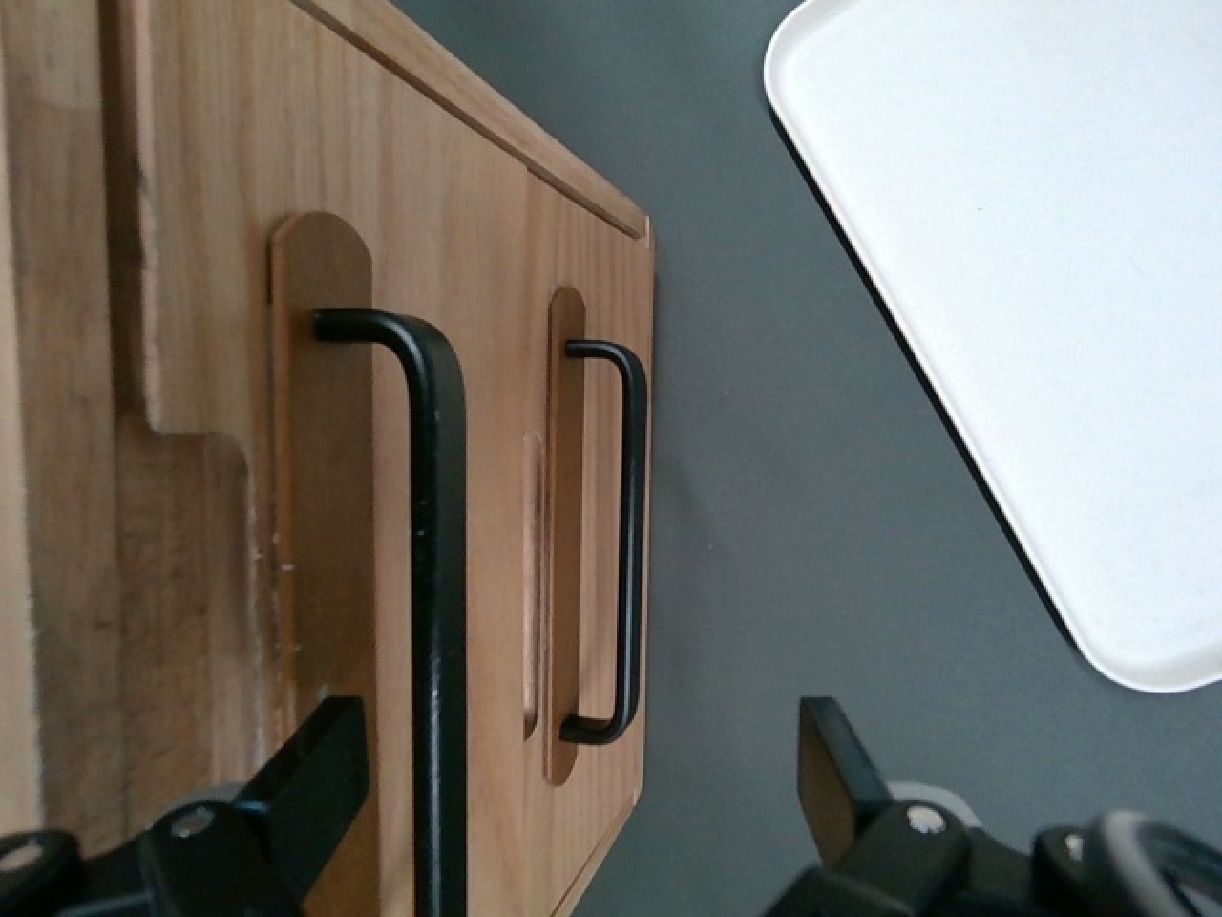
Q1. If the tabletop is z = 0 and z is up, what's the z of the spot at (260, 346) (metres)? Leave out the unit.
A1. 0.30

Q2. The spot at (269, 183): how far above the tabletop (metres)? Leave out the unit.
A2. 0.30

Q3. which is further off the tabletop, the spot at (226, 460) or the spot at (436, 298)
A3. spot at (226, 460)

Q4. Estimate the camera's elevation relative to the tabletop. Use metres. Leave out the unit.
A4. 0.42

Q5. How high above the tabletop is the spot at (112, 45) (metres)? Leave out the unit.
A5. 0.33

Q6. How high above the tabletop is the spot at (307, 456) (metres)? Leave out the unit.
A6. 0.29

